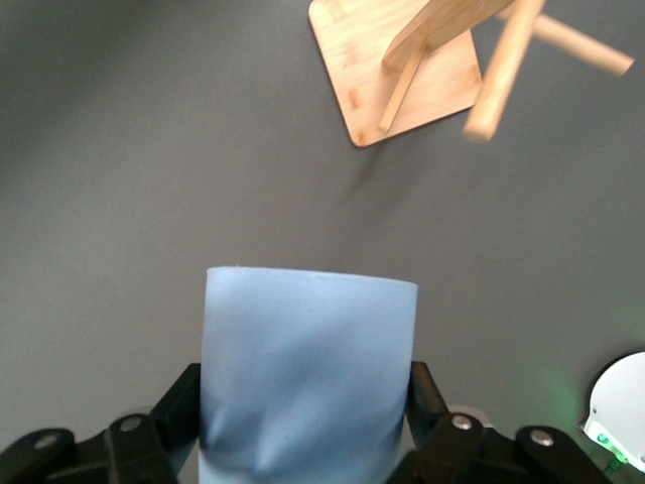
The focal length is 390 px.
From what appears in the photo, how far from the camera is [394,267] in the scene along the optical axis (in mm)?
503

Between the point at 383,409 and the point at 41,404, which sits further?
the point at 41,404

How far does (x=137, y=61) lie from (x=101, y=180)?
0.472 ft

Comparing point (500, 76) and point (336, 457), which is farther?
point (500, 76)

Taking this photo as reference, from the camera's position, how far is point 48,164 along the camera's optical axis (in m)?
0.451

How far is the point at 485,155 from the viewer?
18.47 inches

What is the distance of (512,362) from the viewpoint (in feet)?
1.798

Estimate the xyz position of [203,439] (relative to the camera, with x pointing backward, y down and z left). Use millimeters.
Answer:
(-128, 65, 40)

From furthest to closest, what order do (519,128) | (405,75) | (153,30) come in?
(519,128) > (153,30) > (405,75)

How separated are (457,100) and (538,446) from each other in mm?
424

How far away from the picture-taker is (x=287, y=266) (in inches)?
19.54

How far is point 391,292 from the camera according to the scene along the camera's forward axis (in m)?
0.120

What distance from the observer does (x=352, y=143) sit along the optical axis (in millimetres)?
459

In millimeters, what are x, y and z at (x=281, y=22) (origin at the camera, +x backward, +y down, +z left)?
(-421, -240, 47)

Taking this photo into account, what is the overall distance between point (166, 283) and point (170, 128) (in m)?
0.192

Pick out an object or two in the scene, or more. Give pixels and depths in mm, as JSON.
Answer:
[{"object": "cup", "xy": [308, 352], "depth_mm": 112}]

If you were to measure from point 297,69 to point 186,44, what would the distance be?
0.123 metres

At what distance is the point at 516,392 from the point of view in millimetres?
562
